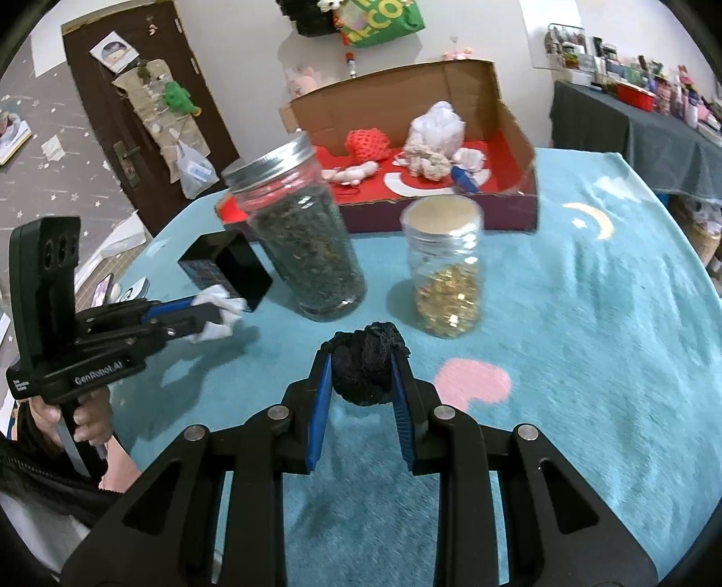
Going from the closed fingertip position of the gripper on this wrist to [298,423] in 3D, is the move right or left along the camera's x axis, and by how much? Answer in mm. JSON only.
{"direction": "left", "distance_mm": 19}

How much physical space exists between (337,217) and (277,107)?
152.7 cm

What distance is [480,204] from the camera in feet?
0.659

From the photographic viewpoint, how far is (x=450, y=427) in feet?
0.225

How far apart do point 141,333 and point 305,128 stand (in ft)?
1.516

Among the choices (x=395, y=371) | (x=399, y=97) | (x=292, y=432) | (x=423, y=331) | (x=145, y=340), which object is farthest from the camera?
(x=399, y=97)

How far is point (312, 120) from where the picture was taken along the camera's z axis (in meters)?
0.438

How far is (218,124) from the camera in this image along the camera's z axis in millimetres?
1377

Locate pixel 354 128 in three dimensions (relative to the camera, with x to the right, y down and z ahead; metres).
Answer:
(-0.007, -0.280, 0.431)

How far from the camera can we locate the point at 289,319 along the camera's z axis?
0.222 meters

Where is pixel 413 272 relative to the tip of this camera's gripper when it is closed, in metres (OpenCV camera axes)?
(0.028, -0.045, 0.020)

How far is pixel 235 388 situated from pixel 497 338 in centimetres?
18.7

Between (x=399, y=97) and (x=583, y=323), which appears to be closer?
(x=583, y=323)

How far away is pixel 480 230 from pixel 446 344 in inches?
2.96

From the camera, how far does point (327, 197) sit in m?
0.164

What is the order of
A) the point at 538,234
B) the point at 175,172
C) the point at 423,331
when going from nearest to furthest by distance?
the point at 423,331 → the point at 538,234 → the point at 175,172

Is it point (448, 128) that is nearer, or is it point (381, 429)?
point (381, 429)

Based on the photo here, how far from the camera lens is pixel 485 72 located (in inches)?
11.21

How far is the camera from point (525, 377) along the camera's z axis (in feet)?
0.431

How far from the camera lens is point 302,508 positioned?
0.114 meters

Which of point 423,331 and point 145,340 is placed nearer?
point 145,340

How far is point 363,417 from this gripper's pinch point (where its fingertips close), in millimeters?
42

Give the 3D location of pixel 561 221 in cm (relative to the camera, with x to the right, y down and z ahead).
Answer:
(19.2, -6.3, 20.7)

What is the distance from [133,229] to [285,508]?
1.370 m

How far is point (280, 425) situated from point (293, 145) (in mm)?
129

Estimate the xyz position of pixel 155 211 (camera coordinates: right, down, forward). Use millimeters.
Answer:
(-1025, -385, 1098)

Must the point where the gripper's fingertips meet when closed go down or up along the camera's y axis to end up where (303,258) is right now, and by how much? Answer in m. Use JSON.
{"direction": "up", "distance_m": 0.055}
